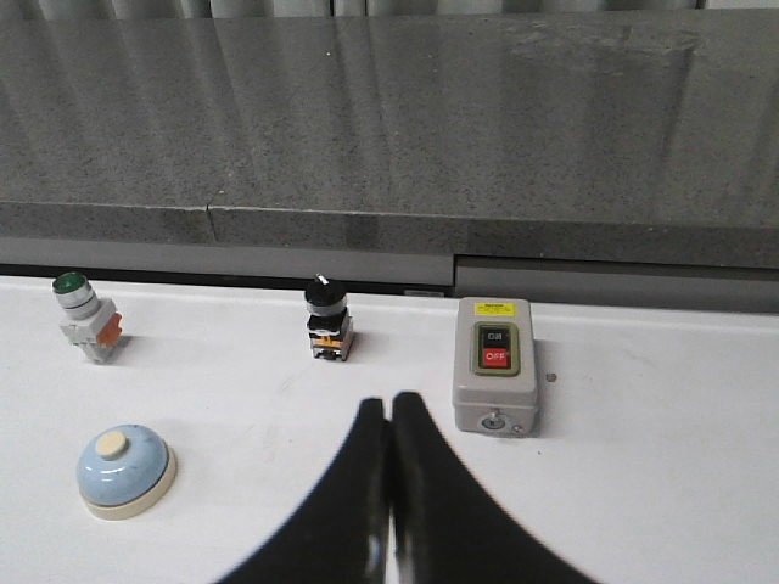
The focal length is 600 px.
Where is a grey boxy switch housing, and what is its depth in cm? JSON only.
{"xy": [496, 386], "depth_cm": 41.4}
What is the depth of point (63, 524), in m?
0.404
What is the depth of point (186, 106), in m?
0.730
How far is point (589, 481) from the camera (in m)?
0.407
